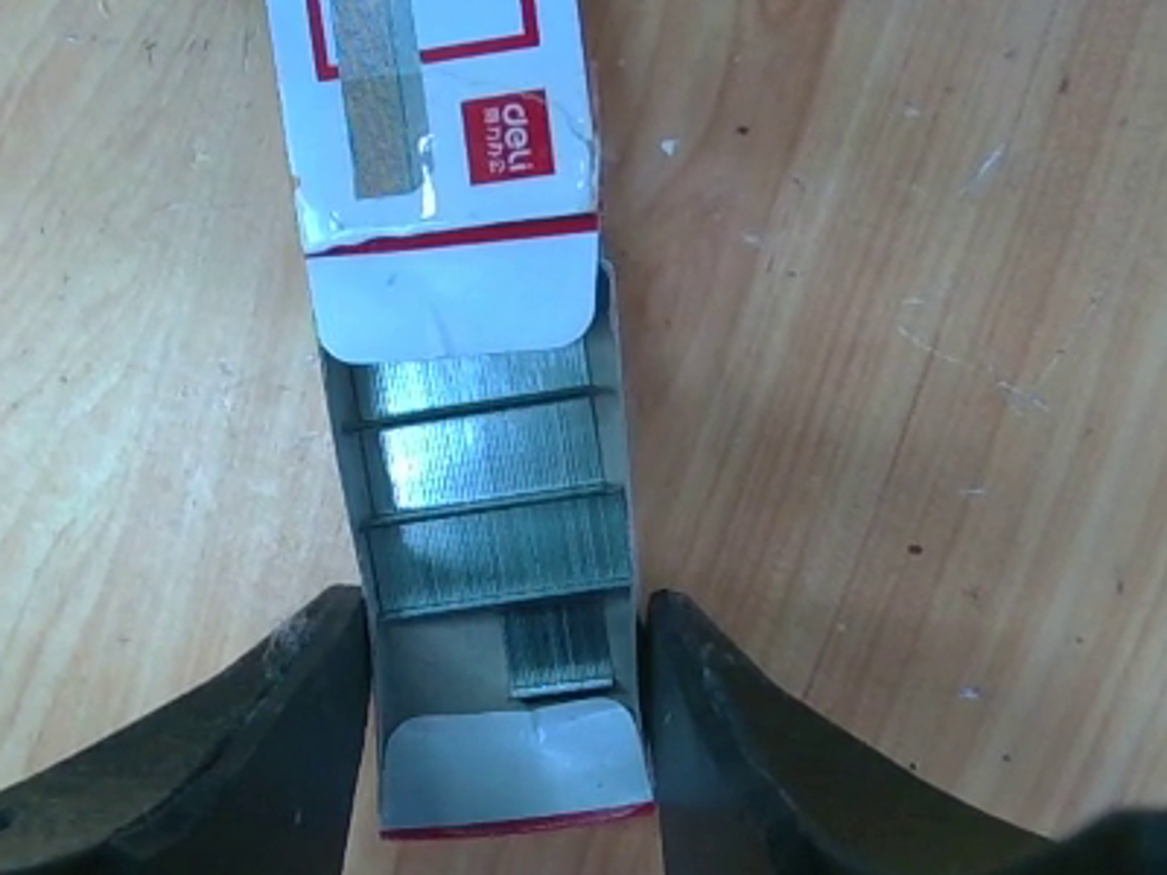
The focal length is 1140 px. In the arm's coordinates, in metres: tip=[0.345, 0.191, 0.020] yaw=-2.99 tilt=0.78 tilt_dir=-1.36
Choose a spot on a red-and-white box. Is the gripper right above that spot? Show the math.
Red-and-white box: at (421, 42)
Spot straight below the gripper: (505, 619)
Error right in the picture ~ -0.009 m
Error up in the picture ~ 0.070 m
Picture right, in the arm's axes = (cos(yaw), sin(yaw)) = (cos(-2.99), sin(-2.99)) = (-0.989, -0.151)
Picture up, in the arm's axes = (-sin(yaw), cos(yaw)) = (0.151, -0.989)
Move = error right * picture right + error up * picture up = -0.009 * (-0.989, -0.151) + 0.070 * (0.151, -0.989) = (0.019, -0.068) m
Target = tip + move = (0.345, 0.191) + (0.019, -0.068) = (0.364, 0.123) m
Length of the move = sqrt(0.019**2 + (-0.068)**2) = 0.071 m
Lined up (within 0.02 m)? 0.071 >= 0.02, so no
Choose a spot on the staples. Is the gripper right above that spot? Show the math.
Staples: at (482, 465)
Spot straight below the gripper: (505, 619)
Error right in the picture ~ -0.002 m
Error up in the picture ~ 0.021 m
Picture right, in the arm's axes = (cos(yaw), sin(yaw)) = (cos(-2.99), sin(-2.99)) = (-0.989, -0.151)
Picture up, in the arm's axes = (-sin(yaw), cos(yaw)) = (0.151, -0.989)
Move = error right * picture right + error up * picture up = -0.002 * (-0.989, -0.151) + 0.021 * (0.151, -0.989) = (0.005, -0.020) m
Target = tip + move = (0.345, 0.191) + (0.005, -0.020) = (0.350, 0.171) m
Length of the move = sqrt(0.005**2 + (-0.020)**2) = 0.021 m
Lined up (within 0.02 m)? 0.021 >= 0.02, so no
